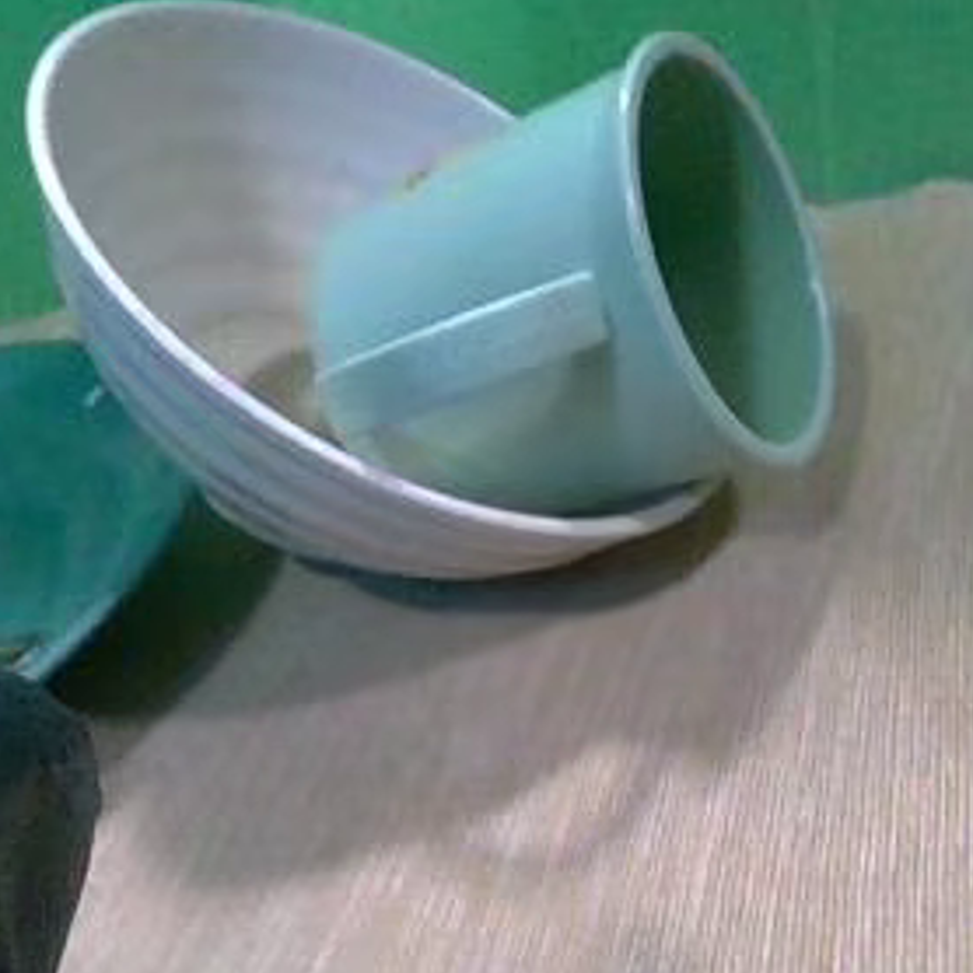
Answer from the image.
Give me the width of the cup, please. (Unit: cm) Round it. 7
